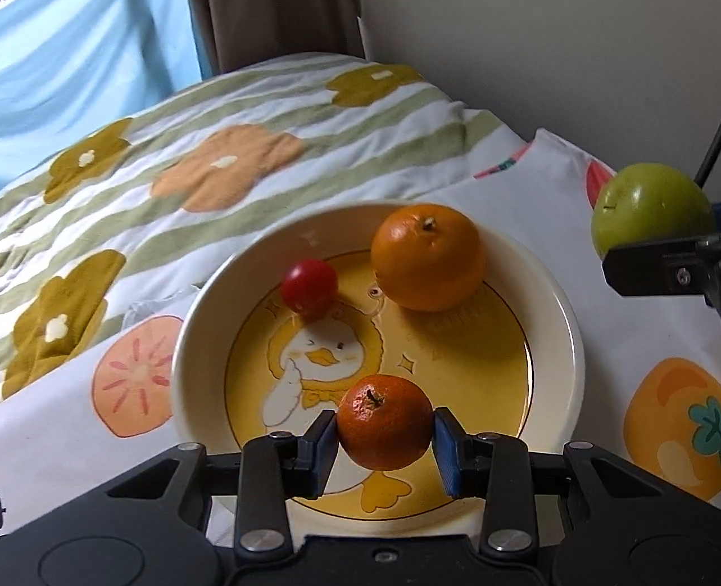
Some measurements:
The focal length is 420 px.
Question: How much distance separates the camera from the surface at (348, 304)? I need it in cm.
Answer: It's about 24.2cm away.

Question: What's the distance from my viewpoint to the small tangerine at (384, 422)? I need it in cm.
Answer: It's 13.0cm away.

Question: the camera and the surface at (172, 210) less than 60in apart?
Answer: Yes.

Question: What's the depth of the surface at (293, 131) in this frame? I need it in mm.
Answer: It's 781mm away.

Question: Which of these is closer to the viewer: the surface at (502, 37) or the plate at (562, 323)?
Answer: Closer: the plate at (562, 323)

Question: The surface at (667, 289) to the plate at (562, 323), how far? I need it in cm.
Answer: Somewhere around 8.3cm.

